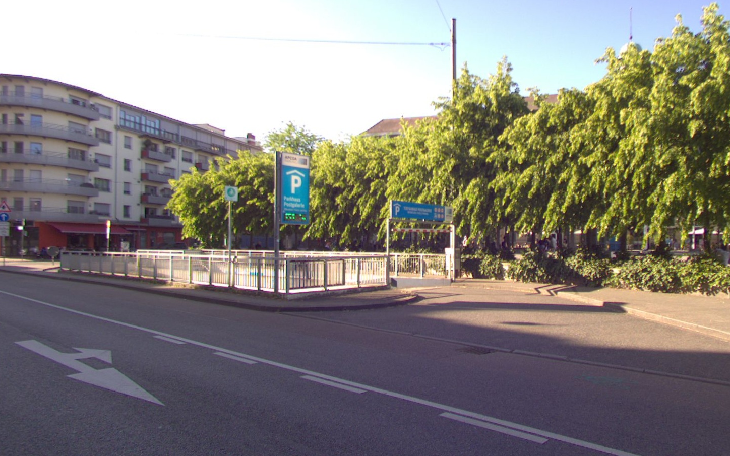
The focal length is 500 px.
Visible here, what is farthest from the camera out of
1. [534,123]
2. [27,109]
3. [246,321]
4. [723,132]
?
[27,109]

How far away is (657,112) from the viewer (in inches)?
501

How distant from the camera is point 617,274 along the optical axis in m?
14.9

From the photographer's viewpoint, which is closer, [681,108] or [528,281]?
[681,108]

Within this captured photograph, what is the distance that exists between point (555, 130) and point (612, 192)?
11.7 ft

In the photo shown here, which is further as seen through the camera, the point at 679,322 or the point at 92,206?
the point at 92,206

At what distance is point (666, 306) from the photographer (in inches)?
434

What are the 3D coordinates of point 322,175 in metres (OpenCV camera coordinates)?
(-2.32, -2.92, 29.00)

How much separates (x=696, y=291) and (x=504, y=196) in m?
7.17

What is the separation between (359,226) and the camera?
27547mm

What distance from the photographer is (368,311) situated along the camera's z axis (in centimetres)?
1189

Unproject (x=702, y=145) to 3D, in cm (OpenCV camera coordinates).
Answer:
(852, -202, 1207)

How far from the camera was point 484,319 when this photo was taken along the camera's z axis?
34.4ft

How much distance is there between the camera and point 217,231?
3613 centimetres

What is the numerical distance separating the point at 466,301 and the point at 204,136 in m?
71.6

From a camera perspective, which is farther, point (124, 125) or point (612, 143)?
point (124, 125)

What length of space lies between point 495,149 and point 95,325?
46.9 feet

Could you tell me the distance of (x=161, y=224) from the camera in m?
68.2

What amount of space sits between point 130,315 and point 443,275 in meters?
14.2

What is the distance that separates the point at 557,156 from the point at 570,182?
1.13m

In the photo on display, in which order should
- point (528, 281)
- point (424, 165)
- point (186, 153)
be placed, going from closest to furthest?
point (528, 281) < point (424, 165) < point (186, 153)

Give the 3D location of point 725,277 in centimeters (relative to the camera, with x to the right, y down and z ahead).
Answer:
(926, 125, 1220)

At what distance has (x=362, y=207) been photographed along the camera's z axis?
89.0 ft
